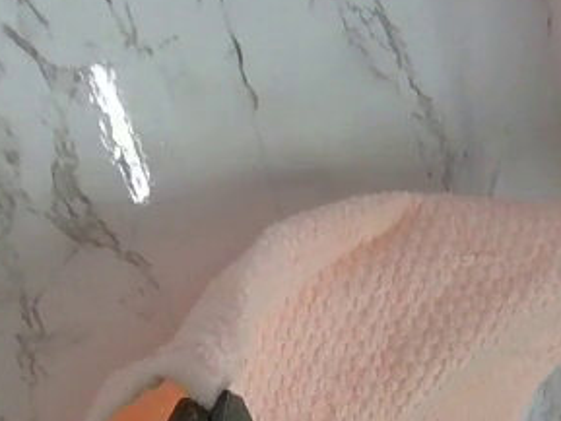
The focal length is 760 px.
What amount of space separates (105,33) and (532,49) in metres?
0.240

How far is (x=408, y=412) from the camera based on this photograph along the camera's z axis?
254 millimetres

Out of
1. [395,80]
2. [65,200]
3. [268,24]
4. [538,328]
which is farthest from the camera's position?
[395,80]

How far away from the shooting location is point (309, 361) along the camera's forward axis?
23.3cm

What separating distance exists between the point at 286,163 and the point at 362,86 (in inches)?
1.90

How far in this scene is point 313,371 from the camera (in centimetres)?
23.4

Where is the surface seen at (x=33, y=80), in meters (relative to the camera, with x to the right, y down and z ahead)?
(-0.061, -0.032, 0.190)

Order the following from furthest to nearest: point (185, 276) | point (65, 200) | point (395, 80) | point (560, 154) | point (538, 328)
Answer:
point (560, 154)
point (395, 80)
point (538, 328)
point (185, 276)
point (65, 200)

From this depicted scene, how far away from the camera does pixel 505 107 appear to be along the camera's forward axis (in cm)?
36.2

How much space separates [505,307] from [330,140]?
8.2cm

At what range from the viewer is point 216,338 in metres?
0.159

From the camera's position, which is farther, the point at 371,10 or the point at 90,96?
the point at 371,10

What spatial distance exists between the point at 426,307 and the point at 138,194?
3.94 inches

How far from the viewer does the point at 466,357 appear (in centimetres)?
25.9

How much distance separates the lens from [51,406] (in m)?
0.195

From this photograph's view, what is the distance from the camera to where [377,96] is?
11.52 inches

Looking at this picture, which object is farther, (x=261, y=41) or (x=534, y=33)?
(x=534, y=33)

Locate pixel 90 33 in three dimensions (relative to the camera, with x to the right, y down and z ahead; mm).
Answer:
(-50, -45, 202)

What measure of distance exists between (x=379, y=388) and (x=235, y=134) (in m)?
0.093

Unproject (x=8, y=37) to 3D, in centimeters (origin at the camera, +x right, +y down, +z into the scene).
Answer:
(-6.5, -4.1, 18.5)

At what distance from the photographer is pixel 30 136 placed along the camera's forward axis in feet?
0.620

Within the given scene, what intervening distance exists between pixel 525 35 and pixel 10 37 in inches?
10.19

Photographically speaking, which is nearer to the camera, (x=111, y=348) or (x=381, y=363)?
(x=111, y=348)
